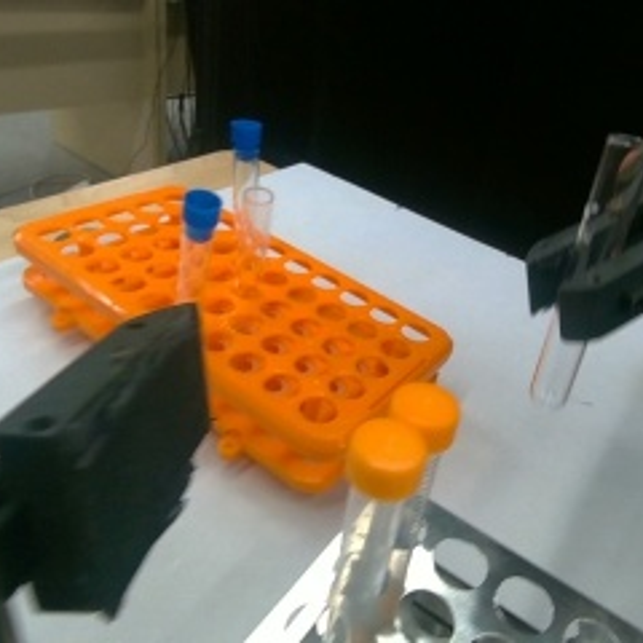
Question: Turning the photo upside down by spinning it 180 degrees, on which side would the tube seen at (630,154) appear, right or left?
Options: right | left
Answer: left

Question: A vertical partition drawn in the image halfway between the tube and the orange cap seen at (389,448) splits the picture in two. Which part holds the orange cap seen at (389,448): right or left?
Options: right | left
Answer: left

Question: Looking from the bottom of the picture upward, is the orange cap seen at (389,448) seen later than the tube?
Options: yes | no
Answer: no

